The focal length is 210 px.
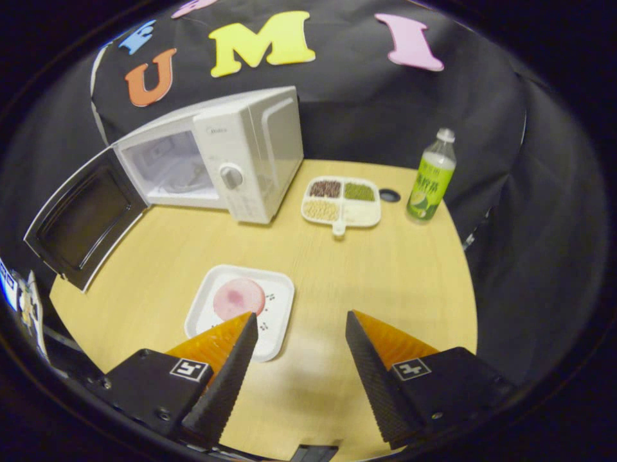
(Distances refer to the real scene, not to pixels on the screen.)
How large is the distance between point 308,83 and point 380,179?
374mm

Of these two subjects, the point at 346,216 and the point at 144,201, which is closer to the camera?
the point at 346,216

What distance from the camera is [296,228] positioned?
1.282ft

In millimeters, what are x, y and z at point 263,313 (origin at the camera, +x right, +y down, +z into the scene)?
(-63, 134, 271)

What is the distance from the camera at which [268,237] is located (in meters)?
0.378

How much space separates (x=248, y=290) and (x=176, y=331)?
154mm

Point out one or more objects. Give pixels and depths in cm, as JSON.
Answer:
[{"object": "wooden table", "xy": [396, 276], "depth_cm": 30.1}, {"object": "white microwave oven", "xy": [241, 160], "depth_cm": 26.8}, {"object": "white square plate", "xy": [276, 312], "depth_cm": 27.1}, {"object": "green drink bottle", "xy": [430, 176], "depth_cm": 28.4}]

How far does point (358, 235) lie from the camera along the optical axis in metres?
0.366

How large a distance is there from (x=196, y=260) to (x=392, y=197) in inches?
17.11

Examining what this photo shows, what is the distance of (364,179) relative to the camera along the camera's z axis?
49.3 centimetres

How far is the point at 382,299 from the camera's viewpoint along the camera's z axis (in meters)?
0.275

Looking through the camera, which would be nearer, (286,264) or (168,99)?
(286,264)

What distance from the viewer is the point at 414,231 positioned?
363mm

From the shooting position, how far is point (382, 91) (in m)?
0.413

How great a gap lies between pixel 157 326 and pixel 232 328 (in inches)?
10.87

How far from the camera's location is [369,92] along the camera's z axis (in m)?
0.424

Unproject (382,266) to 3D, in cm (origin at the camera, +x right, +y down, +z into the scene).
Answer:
(12.0, 6.5, 31.6)

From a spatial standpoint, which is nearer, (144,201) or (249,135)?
(249,135)
